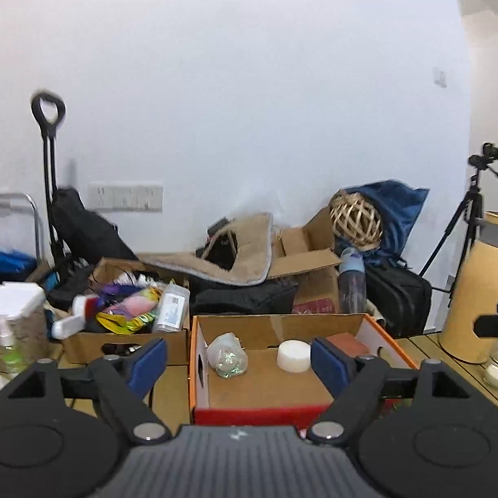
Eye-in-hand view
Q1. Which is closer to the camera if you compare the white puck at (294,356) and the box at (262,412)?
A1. the box

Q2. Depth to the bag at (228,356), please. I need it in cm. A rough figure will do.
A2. 44 cm

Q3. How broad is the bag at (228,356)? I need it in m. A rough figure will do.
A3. 0.06 m

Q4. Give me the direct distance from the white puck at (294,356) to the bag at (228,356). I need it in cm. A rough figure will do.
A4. 11 cm

